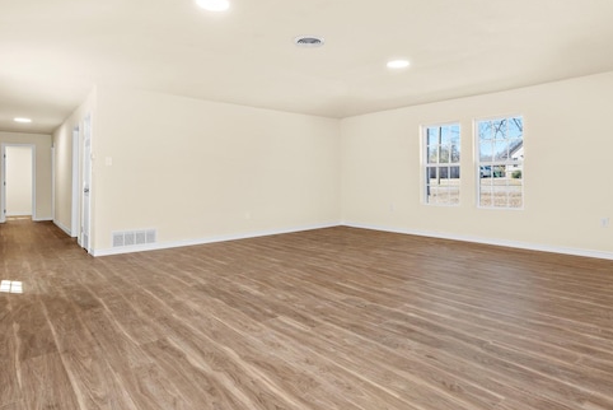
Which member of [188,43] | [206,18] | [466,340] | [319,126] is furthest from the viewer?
[319,126]

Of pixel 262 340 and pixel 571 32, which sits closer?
pixel 262 340

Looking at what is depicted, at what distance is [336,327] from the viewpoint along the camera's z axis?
2790mm

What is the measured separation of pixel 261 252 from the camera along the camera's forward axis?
553cm

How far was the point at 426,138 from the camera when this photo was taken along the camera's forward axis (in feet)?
22.8

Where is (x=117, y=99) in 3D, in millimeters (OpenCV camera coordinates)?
(-2597, -1454, 5326)

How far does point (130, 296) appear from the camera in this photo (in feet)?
11.7

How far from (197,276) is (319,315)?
1.72 m

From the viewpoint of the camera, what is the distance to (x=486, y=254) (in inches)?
207

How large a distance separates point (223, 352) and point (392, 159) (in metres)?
5.68

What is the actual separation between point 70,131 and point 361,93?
554cm

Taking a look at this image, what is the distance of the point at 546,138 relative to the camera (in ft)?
17.4

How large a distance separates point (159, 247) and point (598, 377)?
527 centimetres

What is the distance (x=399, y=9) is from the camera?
9.36 ft

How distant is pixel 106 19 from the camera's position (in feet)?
9.99

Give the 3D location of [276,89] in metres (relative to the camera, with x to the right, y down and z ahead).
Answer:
(-0.43, -1.67, 5.51)

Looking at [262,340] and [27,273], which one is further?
[27,273]

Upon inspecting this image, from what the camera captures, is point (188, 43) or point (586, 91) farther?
point (586, 91)

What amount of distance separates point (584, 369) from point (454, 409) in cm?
91

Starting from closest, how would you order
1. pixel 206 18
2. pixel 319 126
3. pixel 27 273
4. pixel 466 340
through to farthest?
pixel 466 340
pixel 206 18
pixel 27 273
pixel 319 126

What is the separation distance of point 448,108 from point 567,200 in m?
2.31

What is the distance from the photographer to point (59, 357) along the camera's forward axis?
93.5 inches

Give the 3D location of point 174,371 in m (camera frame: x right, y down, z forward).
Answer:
(-0.72, 0.90, 2.20)
